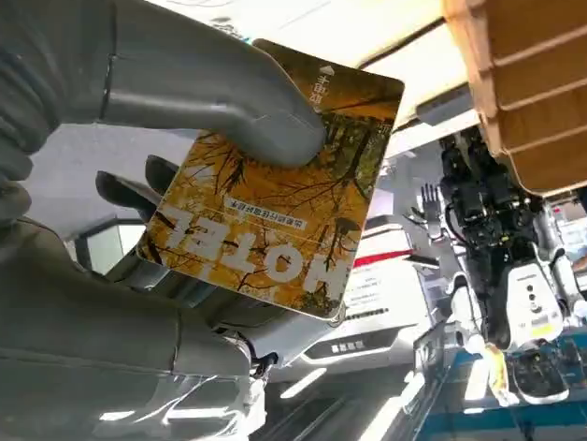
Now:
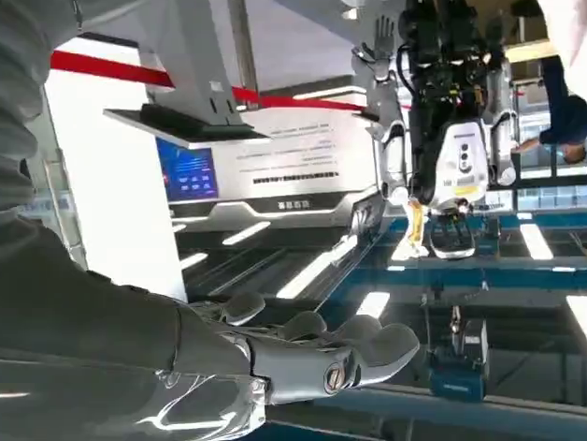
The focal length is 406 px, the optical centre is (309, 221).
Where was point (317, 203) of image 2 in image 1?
[372, 342]
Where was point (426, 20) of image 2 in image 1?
[465, 181]
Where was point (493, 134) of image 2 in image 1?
[552, 269]
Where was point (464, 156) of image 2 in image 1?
[531, 297]
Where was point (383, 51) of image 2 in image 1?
[432, 212]
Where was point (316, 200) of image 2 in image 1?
[370, 339]
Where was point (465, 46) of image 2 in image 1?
[505, 198]
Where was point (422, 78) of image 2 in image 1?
[474, 231]
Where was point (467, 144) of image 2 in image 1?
[532, 285]
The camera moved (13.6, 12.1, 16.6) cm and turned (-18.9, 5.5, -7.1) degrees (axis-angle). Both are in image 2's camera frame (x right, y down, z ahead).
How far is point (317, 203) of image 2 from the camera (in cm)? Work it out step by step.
Same point in image 1: (372, 342)
Lens distortion: small
Corrected for the turn = (372, 342) rotated by (18.9, -5.5, 7.1) degrees = (324, 209)
Parallax in x = 324 − 317 = 7 px, too small to triangulate
Estimated depth ≈ 791.1 cm
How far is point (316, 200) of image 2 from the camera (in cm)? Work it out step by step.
Same point in image 1: (370, 339)
Lens distortion: small
Corrected for the turn = (370, 339) rotated by (18.9, -5.5, 7.1) degrees = (323, 206)
Parallax in x = 323 − 316 = 7 px, too small to triangulate
Estimated depth ≈ 789.6 cm
